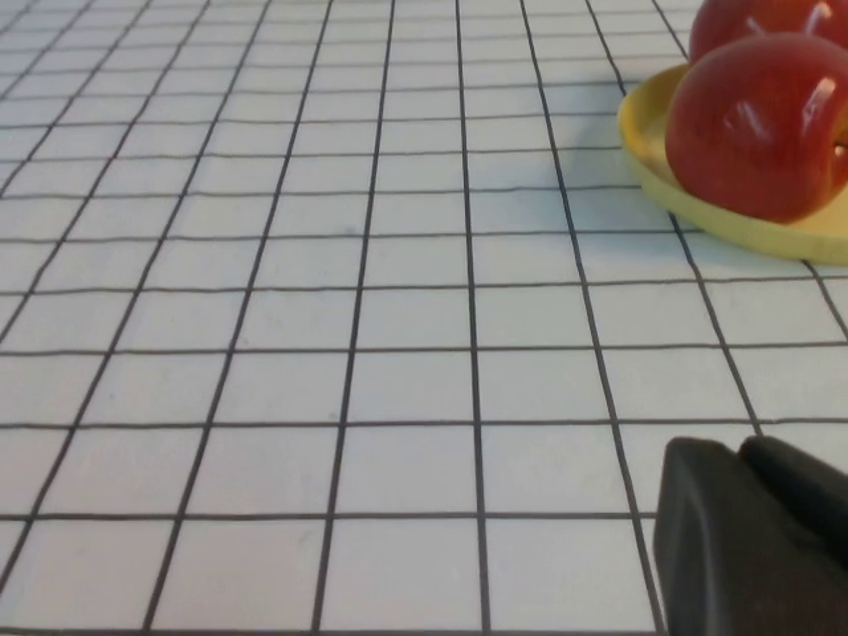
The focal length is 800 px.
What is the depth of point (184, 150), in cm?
44.5
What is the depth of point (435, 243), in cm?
37.1
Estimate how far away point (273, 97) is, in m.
0.490
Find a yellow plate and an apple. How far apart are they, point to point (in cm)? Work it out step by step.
Yellow plate: at (816, 237), depth ≈ 33.1 cm
Apple: at (758, 113), depth ≈ 32.5 cm
Gap across the image ≈ 5.6 cm
Depth gap = 33.1 - 32.5 = 0.6 cm
Total distance = sqrt(gap across the image^2 + depth gap^2) = sqrt(5.6^2 + 0.6^2) = 5.6 cm
